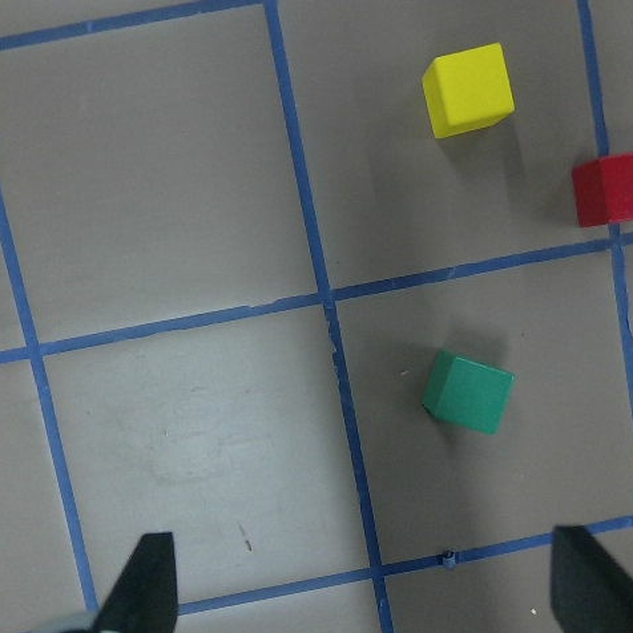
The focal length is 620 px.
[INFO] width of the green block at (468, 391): 5.9 centimetres
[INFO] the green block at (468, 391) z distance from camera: 46.1 centimetres
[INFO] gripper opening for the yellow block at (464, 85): 6.0 centimetres
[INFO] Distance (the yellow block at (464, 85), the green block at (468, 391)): 22.3 centimetres
